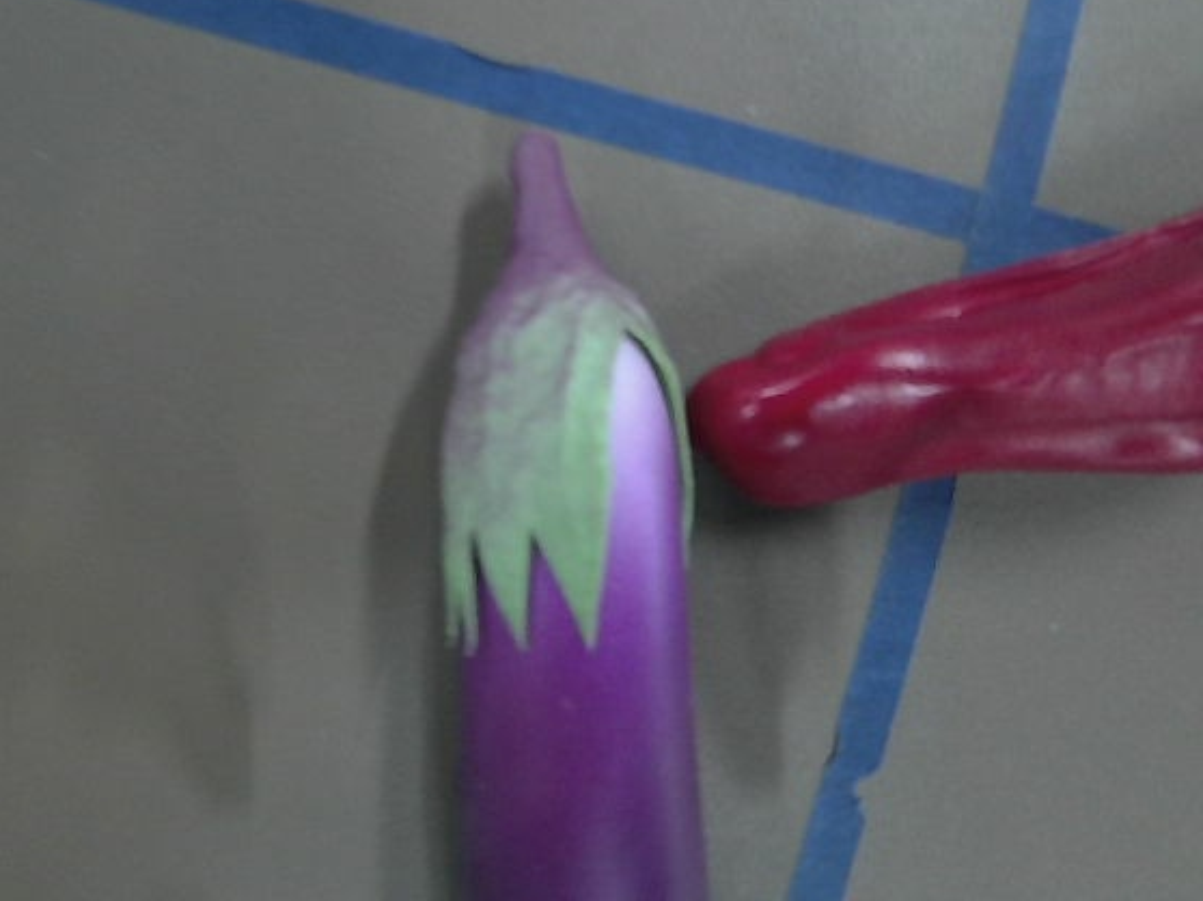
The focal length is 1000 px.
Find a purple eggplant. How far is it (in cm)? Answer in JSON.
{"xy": [563, 447], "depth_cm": 14.4}
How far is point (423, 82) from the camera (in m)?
0.175
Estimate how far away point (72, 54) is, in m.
0.174
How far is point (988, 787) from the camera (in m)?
0.179
